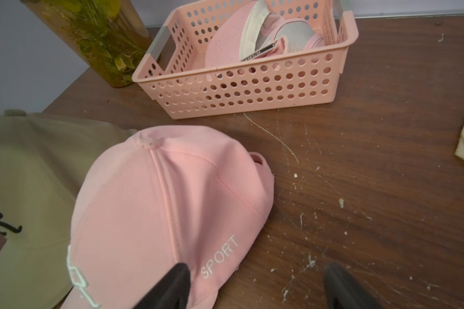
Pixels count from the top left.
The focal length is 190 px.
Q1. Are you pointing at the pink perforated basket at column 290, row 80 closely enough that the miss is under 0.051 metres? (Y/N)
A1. N.

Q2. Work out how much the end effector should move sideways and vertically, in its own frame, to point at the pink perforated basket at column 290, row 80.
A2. Right by 0.051 metres, up by 0.074 metres.

